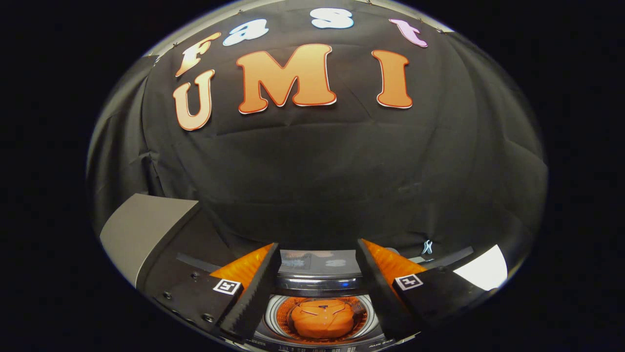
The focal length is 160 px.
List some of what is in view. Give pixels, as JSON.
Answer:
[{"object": "box", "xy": [141, 230]}, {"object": "washing machine", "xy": [320, 337]}]

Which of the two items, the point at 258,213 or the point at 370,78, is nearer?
the point at 370,78

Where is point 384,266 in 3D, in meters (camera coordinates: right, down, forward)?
(0.050, 0.075, 0.092)

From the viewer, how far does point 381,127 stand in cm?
50.9

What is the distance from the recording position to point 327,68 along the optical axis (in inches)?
16.36

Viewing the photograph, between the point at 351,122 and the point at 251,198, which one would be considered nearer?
the point at 351,122

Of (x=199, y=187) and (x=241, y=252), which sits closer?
(x=199, y=187)

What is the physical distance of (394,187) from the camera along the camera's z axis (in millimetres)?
597

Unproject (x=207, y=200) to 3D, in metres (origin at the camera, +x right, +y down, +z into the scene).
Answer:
(-0.585, 0.131, 0.686)

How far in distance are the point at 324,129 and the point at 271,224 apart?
541mm

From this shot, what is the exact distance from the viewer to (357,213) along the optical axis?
65.0 centimetres

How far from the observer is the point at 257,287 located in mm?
67

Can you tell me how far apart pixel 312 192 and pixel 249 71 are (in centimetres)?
61.6

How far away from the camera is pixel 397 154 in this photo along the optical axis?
21.48 inches

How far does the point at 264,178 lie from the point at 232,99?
40.1cm

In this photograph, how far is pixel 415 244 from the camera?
0.735 m

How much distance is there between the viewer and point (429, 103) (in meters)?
0.441

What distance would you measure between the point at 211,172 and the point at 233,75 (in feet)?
1.678
